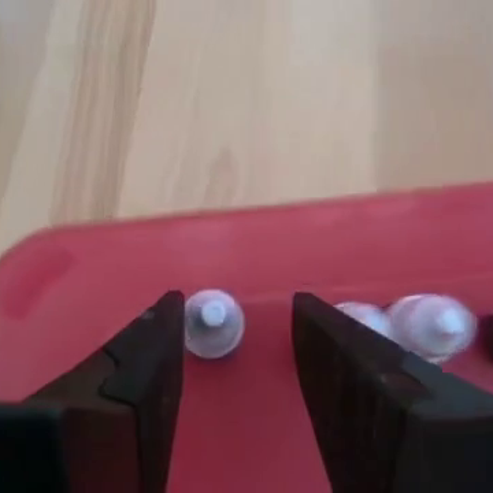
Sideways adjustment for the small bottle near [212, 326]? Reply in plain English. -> Roughly 0.007 metres left.
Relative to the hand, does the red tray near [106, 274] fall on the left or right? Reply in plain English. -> left
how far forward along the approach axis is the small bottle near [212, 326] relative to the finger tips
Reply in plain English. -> It's 0.006 metres.
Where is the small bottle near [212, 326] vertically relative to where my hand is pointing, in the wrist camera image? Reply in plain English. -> About 0.005 metres down.
